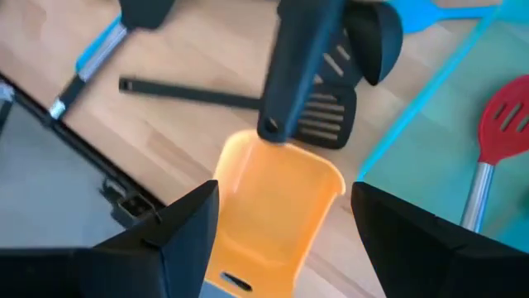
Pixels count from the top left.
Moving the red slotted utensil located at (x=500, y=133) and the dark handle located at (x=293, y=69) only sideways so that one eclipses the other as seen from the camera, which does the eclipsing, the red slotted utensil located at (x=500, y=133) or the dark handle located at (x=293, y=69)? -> The dark handle
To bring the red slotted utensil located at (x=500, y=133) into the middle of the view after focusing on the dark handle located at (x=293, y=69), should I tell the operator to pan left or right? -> Right
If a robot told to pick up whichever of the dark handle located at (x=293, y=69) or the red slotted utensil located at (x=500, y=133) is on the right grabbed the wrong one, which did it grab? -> The dark handle
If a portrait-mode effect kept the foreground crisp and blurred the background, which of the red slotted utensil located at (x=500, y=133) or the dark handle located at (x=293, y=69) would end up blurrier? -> The red slotted utensil
